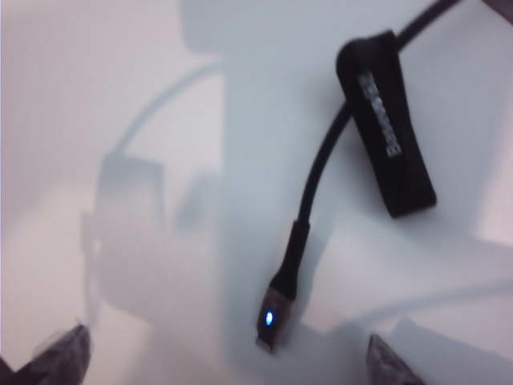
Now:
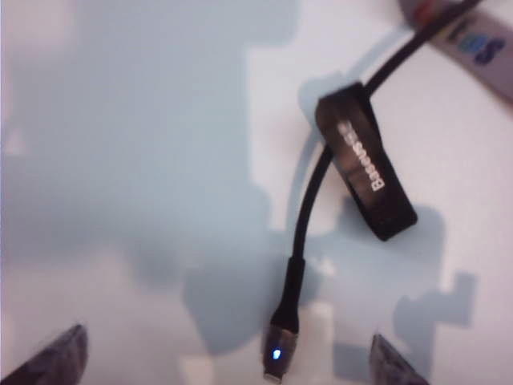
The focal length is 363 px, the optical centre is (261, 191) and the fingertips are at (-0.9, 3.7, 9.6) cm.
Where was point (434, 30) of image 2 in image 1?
out of view
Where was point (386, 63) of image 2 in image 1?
[424, 13]
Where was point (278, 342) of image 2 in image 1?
[272, 304]
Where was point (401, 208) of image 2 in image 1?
[419, 183]
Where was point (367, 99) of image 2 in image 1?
[395, 52]
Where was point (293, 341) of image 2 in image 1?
[288, 308]
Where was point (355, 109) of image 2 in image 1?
[379, 59]
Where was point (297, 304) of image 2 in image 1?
[297, 271]
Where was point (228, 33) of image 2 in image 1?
out of view
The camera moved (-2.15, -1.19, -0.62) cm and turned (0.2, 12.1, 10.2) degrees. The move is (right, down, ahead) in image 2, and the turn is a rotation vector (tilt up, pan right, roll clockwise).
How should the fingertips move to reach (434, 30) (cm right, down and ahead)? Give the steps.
Match in image 1: out of view, so can't triangulate
Estimated depth ≈ 10.3 cm
Right of the camera = (x − centre x) × depth ÷ focal length = (434 − 261) × 10.3 ÷ 363 = 4.9 cm
Down from the camera = (y − centre y) × depth ÷ focal length = (30 − 191) × 10.3 ÷ 363 = -4.6 cm
From the fingertips = (right, down, depth) − fingertips = (4.9, -4.6, 10.3) − (-0.9, 3.7, 9.6) = (5.8, -8.3, 0.7) cm
Would the fingertips close on that exact spot? no
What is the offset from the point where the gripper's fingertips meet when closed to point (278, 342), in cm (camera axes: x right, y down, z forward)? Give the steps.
Match in image 1: (272, 304)
Lens distortion: small
With the camera's turn undone = (272, 304) rotated by (-0.2, -12.1, -10.2) degrees = (215, 310)
Shift in x = 215 − 278 = -63 px
Pixels from centre = 215 − 261 = -46 px
Depth = (focal length × move right − pixels from centre × move ahead) ÷ shift = (363 × (-2.15) − (-46) × (-0.62)) ÷ (-63) = (-780.45 − 28.52) ÷ (-63) = -808.97 ÷ (-63) = 12.8 cm
Right of the camera = (x − centre x) × depth ÷ focal length = (278 − 261) × 12.8 ÷ 363 = 0.6 cm
Down from the camera = (y − centre y) × depth ÷ focal length = (342 − 191) × 12.8 ÷ 363 = 5.3 cm
From the fingertips = (right, down, depth) − fingertips = (0.6, 5.3, 12.8) − (-0.9, 3.7, 9.6) = (1.5, 1.6, 3.2) cm
Would the fingertips close on that exact spot? no
